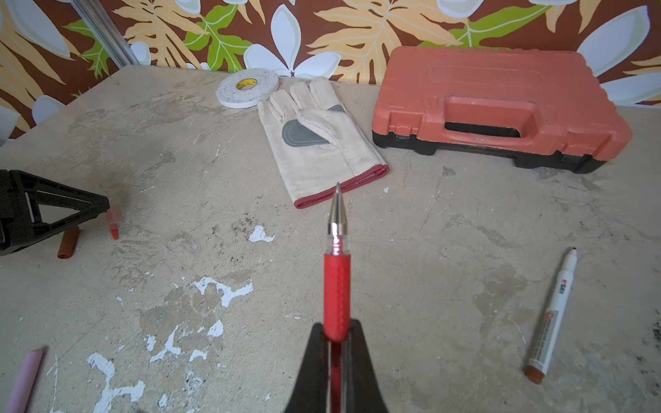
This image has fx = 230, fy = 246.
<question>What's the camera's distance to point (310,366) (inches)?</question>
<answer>2.8 in.</answer>
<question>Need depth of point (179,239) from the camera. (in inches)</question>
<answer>11.0 in.</answer>
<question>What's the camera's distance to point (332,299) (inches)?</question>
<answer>3.3 in.</answer>
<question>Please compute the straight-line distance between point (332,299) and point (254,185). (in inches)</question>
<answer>10.2 in.</answer>
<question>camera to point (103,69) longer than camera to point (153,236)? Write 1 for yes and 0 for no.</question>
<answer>1</answer>
